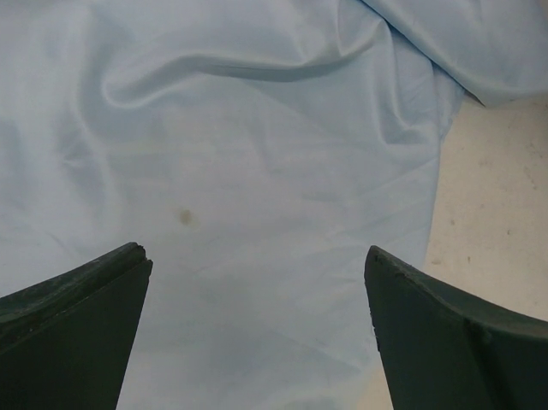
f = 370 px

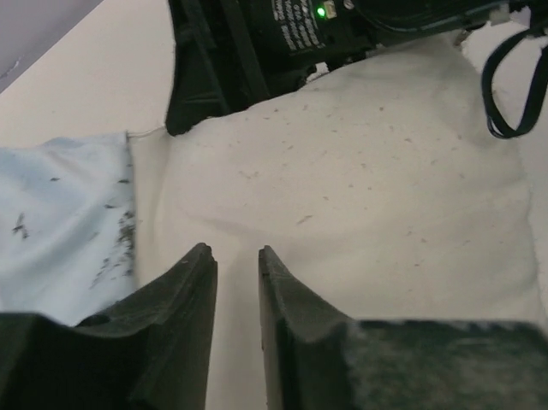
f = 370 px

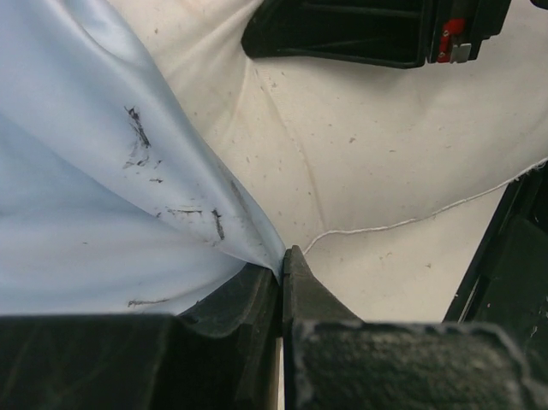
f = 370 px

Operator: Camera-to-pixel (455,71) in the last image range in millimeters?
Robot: 216 mm
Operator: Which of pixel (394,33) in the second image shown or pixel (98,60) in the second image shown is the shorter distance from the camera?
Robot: pixel (394,33) in the second image shown
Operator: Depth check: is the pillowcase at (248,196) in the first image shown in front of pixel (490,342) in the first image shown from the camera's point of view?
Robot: no
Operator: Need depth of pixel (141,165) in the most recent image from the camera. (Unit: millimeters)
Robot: 128 mm
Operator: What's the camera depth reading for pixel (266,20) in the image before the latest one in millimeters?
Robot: 186 mm
